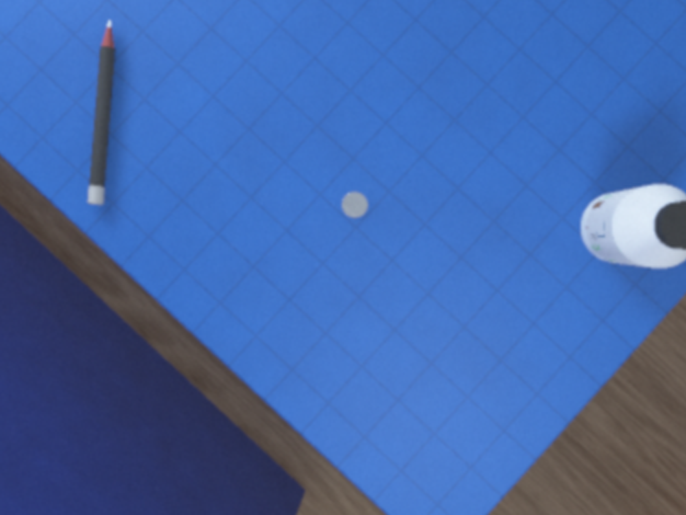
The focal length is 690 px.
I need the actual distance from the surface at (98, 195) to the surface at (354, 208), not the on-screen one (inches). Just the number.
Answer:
8
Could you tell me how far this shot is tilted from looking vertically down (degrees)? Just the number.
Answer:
5
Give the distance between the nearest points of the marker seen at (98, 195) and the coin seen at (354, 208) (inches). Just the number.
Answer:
7
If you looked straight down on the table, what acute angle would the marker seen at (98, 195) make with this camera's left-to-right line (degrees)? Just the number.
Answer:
86
